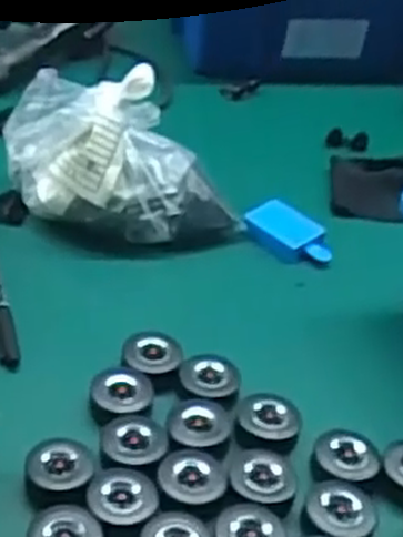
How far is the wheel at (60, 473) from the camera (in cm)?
47.8
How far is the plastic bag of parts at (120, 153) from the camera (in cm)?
65.7
